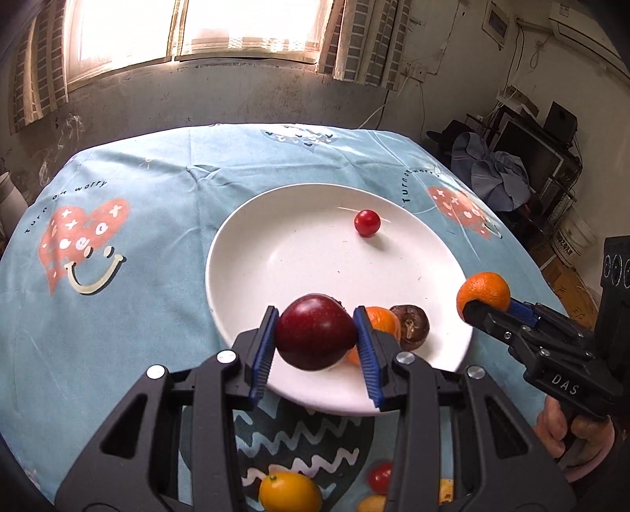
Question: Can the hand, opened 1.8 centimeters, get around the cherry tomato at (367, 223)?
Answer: No.

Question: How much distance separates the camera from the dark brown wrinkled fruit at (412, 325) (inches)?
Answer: Roughly 7.2 inches.

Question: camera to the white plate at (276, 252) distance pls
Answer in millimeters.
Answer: Roughly 236 millimeters.

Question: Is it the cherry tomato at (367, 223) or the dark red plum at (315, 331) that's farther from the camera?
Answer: The cherry tomato.

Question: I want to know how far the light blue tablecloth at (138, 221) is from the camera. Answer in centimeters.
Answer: Roughly 21.5 centimeters.

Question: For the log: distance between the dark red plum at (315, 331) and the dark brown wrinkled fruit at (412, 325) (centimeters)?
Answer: Roughly 11.9 centimeters.

